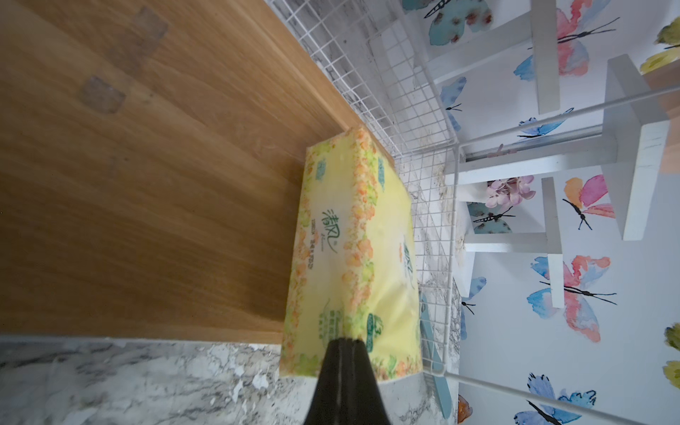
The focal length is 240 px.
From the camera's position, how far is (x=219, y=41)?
0.418 feet

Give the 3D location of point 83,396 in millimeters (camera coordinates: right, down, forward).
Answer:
(-101, 65, 92)

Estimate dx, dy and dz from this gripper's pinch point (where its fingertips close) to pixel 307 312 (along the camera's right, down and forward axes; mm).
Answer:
(-15, -12, 8)

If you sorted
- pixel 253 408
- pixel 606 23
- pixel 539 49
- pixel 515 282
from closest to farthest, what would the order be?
pixel 253 408 < pixel 539 49 < pixel 606 23 < pixel 515 282

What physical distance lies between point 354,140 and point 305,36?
0.396 feet

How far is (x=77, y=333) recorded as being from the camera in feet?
0.276

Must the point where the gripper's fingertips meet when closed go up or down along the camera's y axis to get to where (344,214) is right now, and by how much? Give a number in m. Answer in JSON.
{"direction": "up", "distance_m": 0.051}

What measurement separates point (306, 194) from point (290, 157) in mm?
41

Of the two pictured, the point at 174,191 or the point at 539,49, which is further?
the point at 539,49

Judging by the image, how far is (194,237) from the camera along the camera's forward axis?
114mm

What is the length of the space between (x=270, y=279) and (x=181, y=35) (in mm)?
125

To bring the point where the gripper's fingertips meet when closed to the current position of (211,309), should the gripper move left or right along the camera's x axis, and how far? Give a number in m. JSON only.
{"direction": "left", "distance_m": 0.065}

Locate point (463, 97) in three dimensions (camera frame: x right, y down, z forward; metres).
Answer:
(0.247, -0.228, 0.489)

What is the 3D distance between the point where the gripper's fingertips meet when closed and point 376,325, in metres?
0.017

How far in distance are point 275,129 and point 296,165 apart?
26mm

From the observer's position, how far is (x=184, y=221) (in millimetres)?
111

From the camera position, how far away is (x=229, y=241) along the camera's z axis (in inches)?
4.99

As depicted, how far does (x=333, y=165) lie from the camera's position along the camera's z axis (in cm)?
13.0

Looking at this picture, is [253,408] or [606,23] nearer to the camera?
[253,408]

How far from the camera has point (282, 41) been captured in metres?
0.160

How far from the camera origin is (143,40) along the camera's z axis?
101 mm

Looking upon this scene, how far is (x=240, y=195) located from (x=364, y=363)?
101mm

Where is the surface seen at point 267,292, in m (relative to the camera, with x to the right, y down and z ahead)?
(-0.045, 0.042, 0.143)

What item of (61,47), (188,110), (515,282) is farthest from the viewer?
(515,282)

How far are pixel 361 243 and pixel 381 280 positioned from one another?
0.020m

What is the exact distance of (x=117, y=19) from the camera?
95mm

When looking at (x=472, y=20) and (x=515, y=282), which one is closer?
(x=472, y=20)
